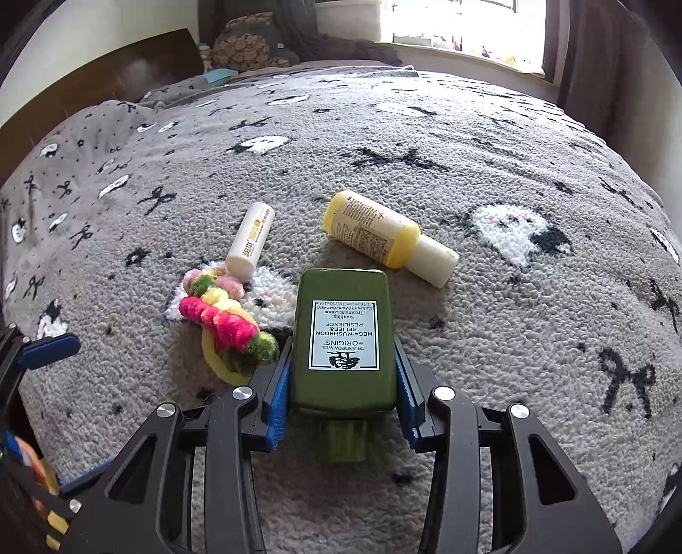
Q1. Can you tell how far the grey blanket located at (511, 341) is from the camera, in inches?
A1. Depth: 4.6 inches.

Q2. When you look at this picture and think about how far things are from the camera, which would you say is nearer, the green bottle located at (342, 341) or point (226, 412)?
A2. Going with point (226, 412).

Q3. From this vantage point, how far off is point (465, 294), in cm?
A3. Looks like 14.0 centimeters.

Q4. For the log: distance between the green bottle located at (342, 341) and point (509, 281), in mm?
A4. Looks like 116 millimeters.

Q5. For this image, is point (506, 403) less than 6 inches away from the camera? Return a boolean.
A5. True

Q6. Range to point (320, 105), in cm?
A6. Close to 38.8 centimeters.

